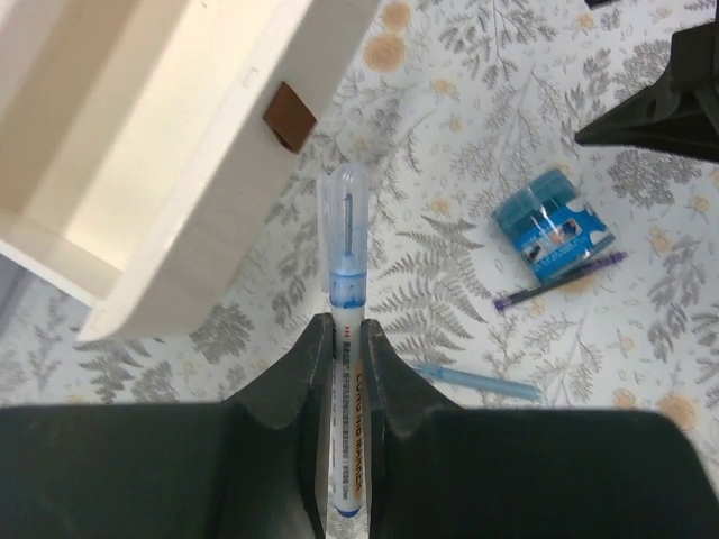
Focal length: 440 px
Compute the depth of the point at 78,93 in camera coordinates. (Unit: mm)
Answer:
Roughly 240 millimeters from the viewpoint.
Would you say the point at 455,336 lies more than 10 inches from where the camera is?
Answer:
yes
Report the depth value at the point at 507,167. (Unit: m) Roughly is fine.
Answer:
It's roughly 0.39 meters from the lens.
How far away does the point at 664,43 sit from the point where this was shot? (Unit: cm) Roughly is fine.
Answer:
Somewhere near 39 centimeters.
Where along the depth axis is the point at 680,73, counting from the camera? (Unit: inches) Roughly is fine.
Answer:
Looks like 6 inches.
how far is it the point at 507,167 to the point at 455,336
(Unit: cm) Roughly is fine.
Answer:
Roughly 16 centimeters in a straight line.
